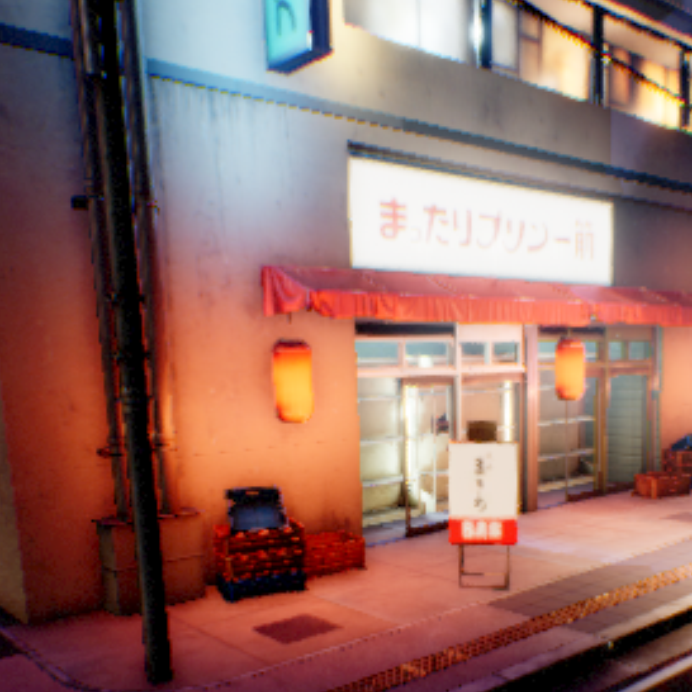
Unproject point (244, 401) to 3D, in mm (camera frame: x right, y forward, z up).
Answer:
(-1197, 10092, -743)

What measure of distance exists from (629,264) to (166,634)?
464 inches

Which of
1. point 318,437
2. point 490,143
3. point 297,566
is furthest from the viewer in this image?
point 490,143

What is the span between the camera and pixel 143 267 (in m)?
9.17

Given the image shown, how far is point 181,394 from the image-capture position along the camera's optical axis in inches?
379

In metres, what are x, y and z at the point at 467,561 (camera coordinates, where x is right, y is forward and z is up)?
(1.60, 10.24, -2.84)

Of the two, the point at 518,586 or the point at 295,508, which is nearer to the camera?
the point at 518,586

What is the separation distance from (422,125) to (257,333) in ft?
13.0

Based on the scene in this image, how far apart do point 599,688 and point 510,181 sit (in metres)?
8.91

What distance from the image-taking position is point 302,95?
10.8 metres

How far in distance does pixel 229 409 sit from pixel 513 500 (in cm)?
356

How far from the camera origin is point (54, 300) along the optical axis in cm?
888

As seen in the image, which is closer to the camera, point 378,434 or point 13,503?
point 13,503

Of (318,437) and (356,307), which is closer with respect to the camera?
(356,307)

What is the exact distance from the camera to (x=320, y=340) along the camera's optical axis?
10800mm

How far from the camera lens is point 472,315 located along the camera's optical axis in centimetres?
1108

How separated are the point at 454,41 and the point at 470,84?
163cm

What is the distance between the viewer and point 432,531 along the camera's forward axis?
12.1m

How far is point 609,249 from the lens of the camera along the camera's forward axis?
1493 cm

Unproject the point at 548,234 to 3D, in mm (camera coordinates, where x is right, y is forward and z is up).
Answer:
(3434, 13910, 1772)

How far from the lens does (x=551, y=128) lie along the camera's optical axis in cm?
1362

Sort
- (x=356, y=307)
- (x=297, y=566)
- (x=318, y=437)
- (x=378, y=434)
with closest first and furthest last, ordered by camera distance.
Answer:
(x=297, y=566), (x=356, y=307), (x=318, y=437), (x=378, y=434)

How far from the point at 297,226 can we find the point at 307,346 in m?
1.65
